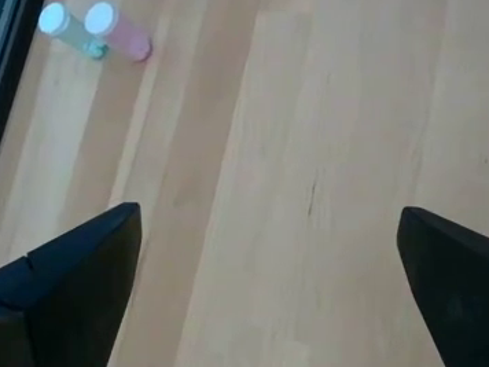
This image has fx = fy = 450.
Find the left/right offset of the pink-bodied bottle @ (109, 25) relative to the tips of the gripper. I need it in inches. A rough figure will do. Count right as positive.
-4
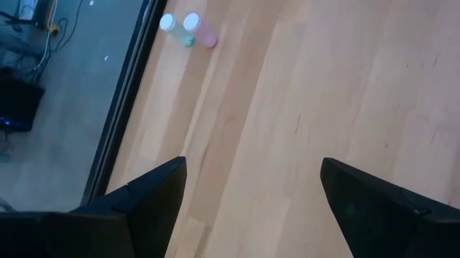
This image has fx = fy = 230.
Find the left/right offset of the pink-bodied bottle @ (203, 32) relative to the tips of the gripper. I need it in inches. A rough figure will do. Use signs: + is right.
-2
